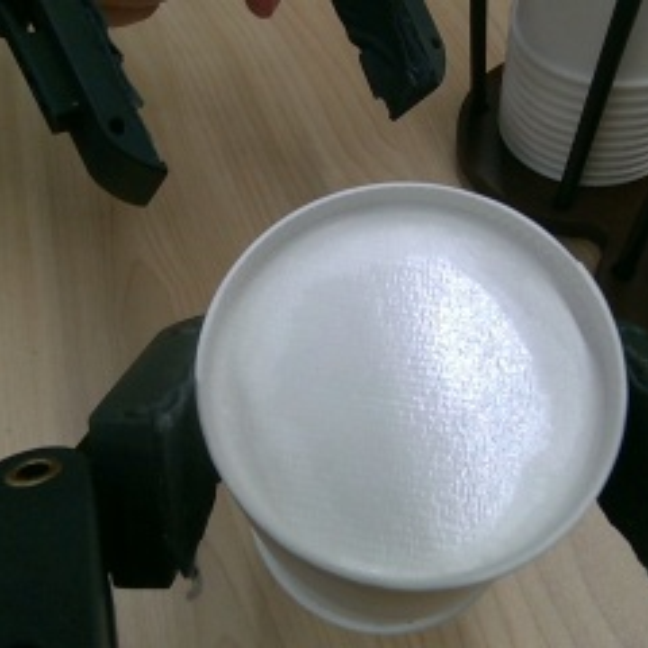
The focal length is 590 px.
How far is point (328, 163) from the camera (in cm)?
27.5
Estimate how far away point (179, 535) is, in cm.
7.3
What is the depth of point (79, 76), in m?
0.12
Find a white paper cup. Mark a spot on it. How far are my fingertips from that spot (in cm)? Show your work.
Where the fingertips would meet: pixel (395, 368), depth ≈ 11.2 cm
White paper cup: pixel (411, 371), depth ≈ 8.2 cm
Ahead = object depth − fingertip depth = 8.2 − 11.2 = -3.0 cm
Right of the fingertips ≈ 0.0 cm
Down from the fingertips ≈ -0.2 cm
Distance = √(ahead² + right² + down²) = √((-3.0)² + 0.0² + (-0.2)²) = 3.0 cm
